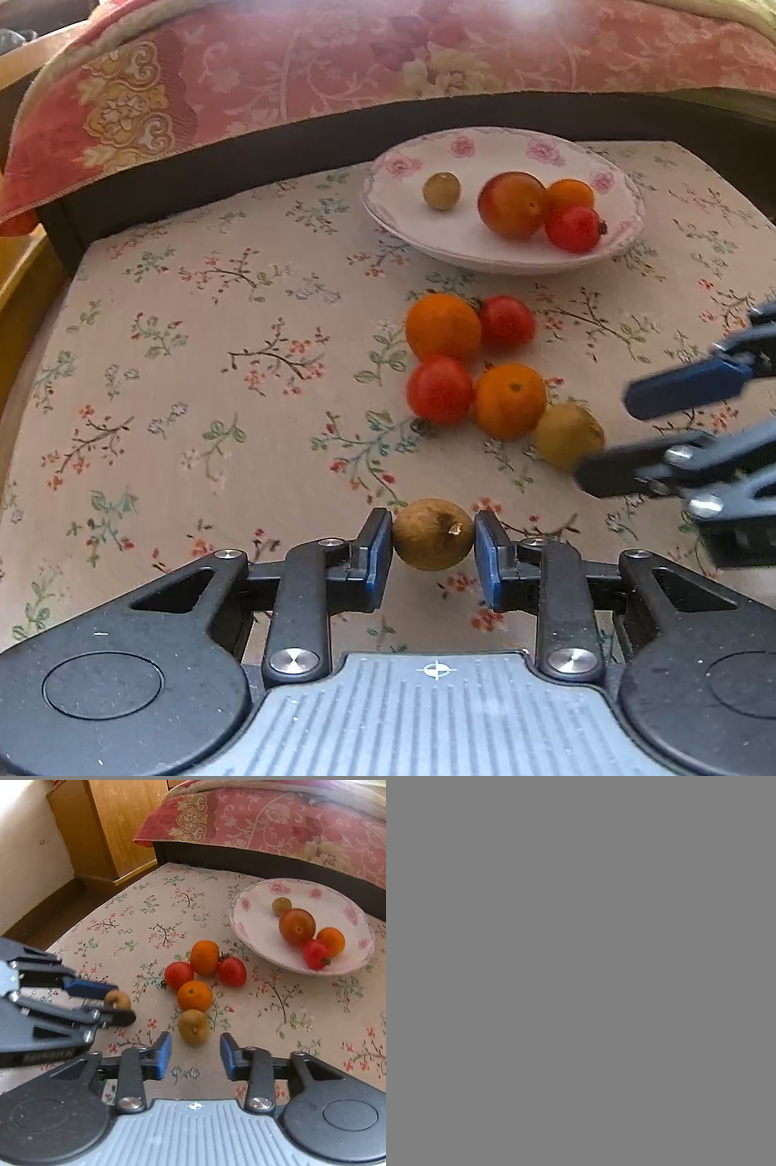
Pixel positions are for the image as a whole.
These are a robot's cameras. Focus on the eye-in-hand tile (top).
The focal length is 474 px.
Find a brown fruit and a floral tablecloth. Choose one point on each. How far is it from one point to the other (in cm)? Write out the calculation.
Brown fruit: pixel (431, 534), depth ≈ 14.4 cm
Floral tablecloth: pixel (197, 339), depth ≈ 24.6 cm
Gap in the image plane ≈ 15.7 cm
Depth gap = 24.6 − 14.4 = 10.2 cm
Distance = √(gap in the image plane² + depth gap²) = √(15.7² + 10.2²) = 18.7 cm
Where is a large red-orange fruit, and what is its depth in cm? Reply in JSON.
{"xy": [511, 206], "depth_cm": 25.7}
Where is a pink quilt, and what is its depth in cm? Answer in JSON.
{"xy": [324, 55], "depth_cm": 28.5}
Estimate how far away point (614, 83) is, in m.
0.339
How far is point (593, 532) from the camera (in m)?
0.183
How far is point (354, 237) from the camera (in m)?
0.299
